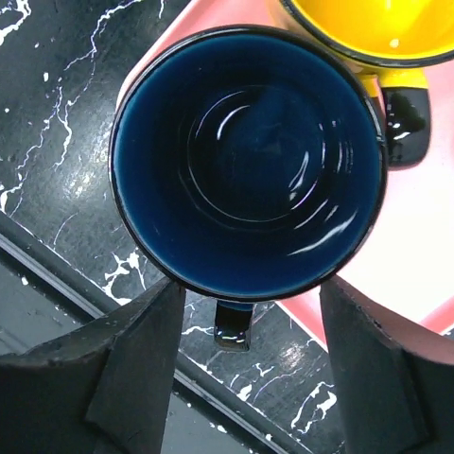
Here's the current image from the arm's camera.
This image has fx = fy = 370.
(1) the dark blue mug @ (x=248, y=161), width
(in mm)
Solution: 86
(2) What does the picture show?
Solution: Seen from above, a dark blue mug and a yellow mug sit at a pink tray on a black marble-patterned surface, with two dark gripper fingers at the bottom.
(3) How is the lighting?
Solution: The scene is well lit, with bright reflections on the glossy surfaces.
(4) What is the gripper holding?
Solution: The gripper does not appear to be holding anything, as its jaws are open.
